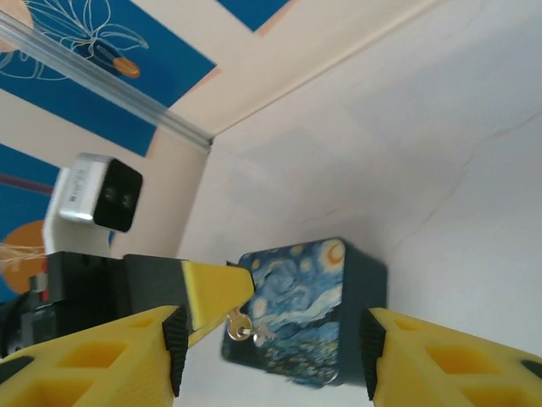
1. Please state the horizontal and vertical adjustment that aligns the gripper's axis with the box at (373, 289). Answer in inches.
3.8 inches to the right, 5.8 inches down.
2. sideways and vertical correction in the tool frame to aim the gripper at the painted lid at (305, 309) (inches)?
1.2 inches to the right, 6.3 inches down.
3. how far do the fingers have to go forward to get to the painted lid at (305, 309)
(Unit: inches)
6.7 inches.
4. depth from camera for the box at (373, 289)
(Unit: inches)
12.7 inches.
